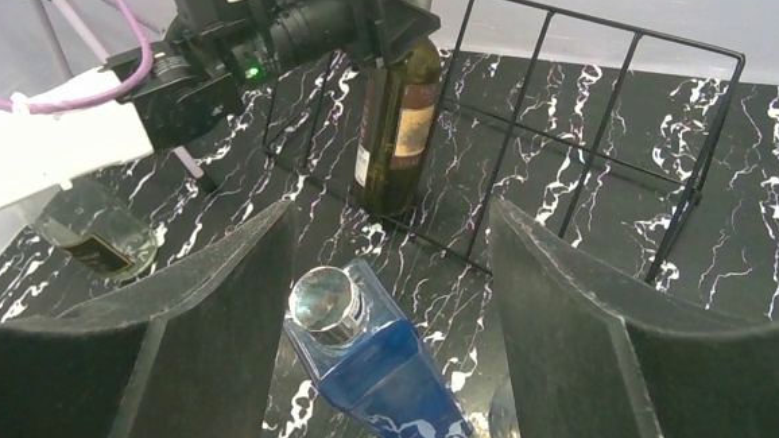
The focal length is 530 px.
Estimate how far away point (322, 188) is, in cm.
70.0
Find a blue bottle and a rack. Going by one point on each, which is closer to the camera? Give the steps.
Blue bottle: at (364, 356), depth ~ 27.6 cm
Rack: at (690, 188), depth ~ 56.8 cm
Depths: 27.6 < 56.8
Closer: blue bottle
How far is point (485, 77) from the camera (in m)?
0.76
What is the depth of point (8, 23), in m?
0.76
